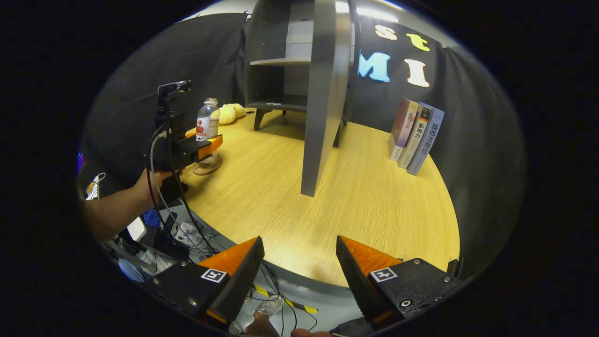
Question: Looking at this photo, what's the depth of the point at (317,97)?
Answer: 9.0 centimetres.

Question: Is the point at (268,96) or is the point at (195,173) the farther one from the camera?
Answer: The point at (268,96).

Question: Which sits further from the lens, the point at (376,152) or the point at (280,212)?
Answer: The point at (376,152).

Question: Out of the point at (410,89) and the point at (353,254), which one is the farther away?
Answer: The point at (410,89).

Question: how far is it the point at (195,173) to the point at (317,97)
Answer: 39.2 centimetres.

